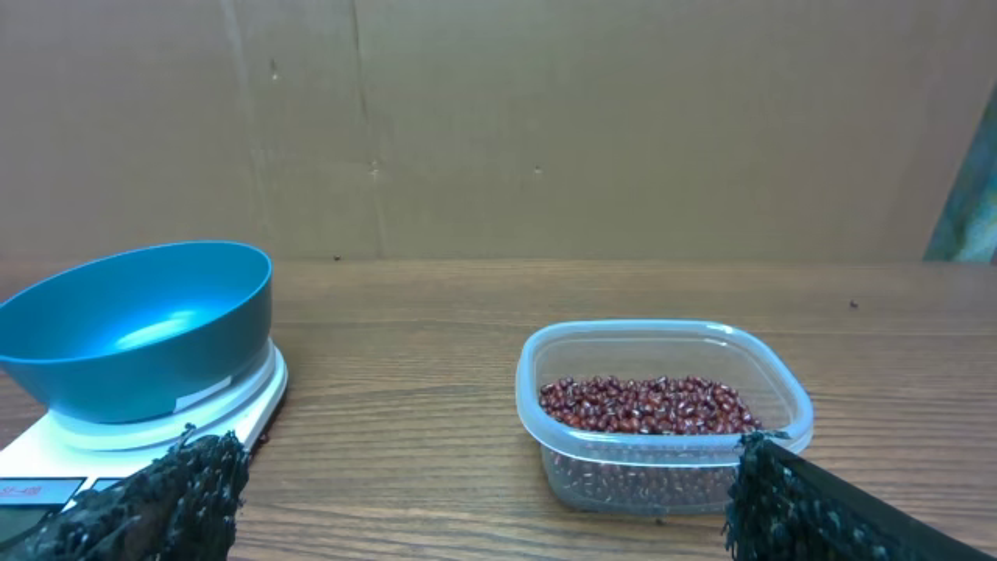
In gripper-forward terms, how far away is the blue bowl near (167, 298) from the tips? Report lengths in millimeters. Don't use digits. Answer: Two hundred ninety-four millimetres
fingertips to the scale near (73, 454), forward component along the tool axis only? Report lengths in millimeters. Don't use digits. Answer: One hundred sixty-seven millimetres
